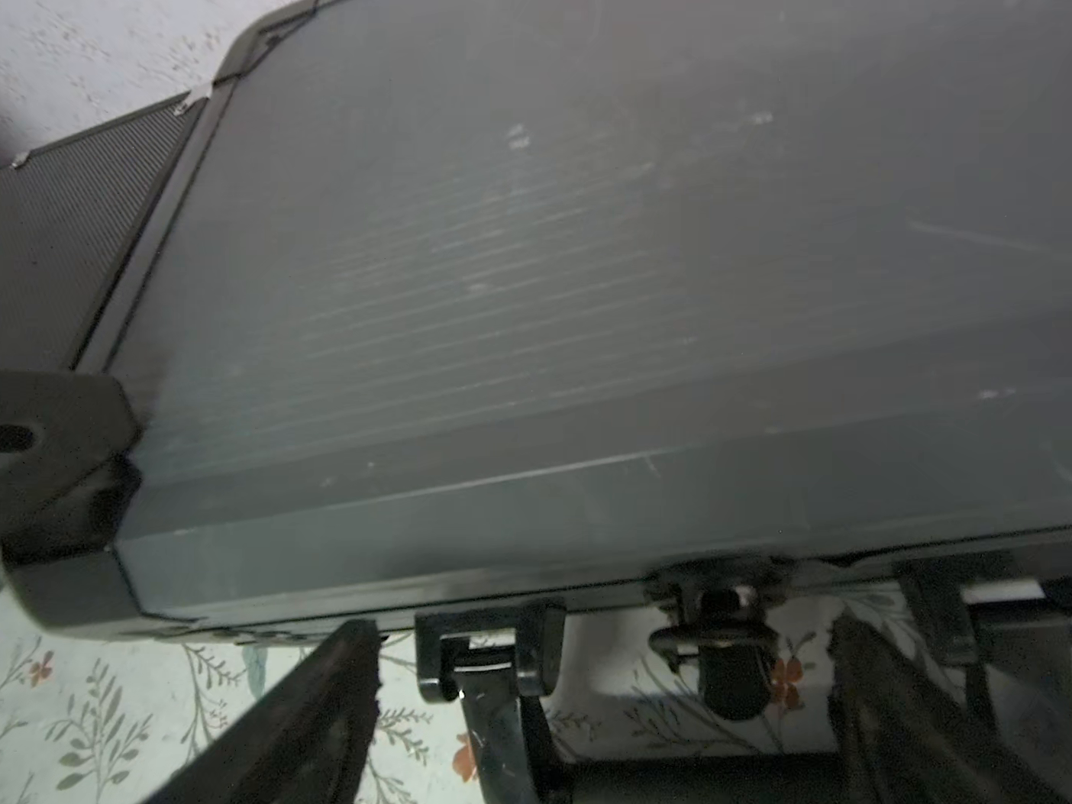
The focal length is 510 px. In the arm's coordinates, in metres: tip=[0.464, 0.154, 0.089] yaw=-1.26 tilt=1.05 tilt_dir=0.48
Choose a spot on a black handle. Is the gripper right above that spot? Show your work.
Black handle: at (672, 793)
Where the gripper would land: (676, 676)
Offset right in the picture ~ 0.001 m
Offset up in the picture ~ -0.024 m
Picture right, in the arm's axes = (cos(yaw), sin(yaw)) = (cos(-1.26), sin(-1.26)) = (0.306, -0.952)
Picture up, in the arm's axes = (-sin(yaw), cos(yaw)) = (0.952, 0.306)
Move = offset right * picture right + offset up * picture up = 0.001 * (0.306, -0.952) + (-0.024) * (0.952, 0.306) = (-0.023, -0.008) m
Target = tip + move = (0.464, 0.154) + (-0.023, -0.008) = (0.441, 0.146) m
Distance to move = sqrt((-0.023)**2 + (-0.008)**2) = 0.024 m
Lined up (within 0.02 m)? 0.024 >= 0.02, so no
